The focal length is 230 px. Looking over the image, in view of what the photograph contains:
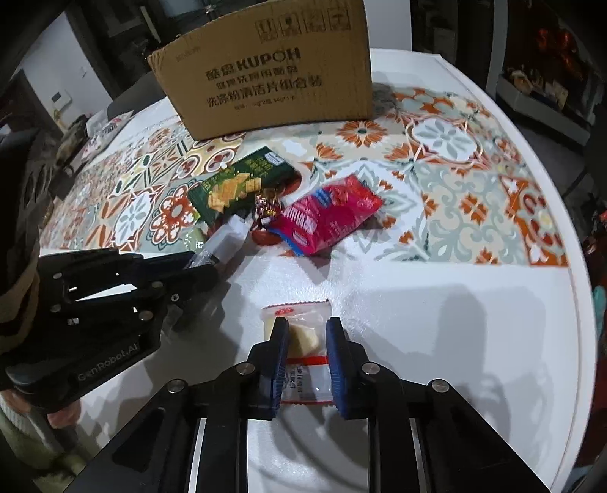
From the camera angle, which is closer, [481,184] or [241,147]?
[481,184]

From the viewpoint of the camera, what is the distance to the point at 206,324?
152 millimetres

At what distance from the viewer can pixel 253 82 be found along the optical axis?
0.185 m

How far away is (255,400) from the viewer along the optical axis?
66mm

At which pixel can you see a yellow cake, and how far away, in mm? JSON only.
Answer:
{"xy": [303, 336], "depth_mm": 123}

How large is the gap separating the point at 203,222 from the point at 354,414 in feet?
0.627

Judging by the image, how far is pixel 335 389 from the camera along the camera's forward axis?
7.8 cm

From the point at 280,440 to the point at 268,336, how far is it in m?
0.067

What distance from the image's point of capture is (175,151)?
11.00 inches

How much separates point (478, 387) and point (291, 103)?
0.295 meters

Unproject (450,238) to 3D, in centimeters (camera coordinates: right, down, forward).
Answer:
(10.3, -1.6, 14.4)

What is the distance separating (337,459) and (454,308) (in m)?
0.116

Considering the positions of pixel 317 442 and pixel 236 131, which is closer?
pixel 317 442

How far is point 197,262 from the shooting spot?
0.153 m

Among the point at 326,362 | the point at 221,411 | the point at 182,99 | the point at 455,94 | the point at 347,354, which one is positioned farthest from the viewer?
the point at 455,94

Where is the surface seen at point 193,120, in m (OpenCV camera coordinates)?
(-0.143, -0.179, 0.231)

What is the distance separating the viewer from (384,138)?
0.202 meters

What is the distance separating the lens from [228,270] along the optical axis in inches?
6.60
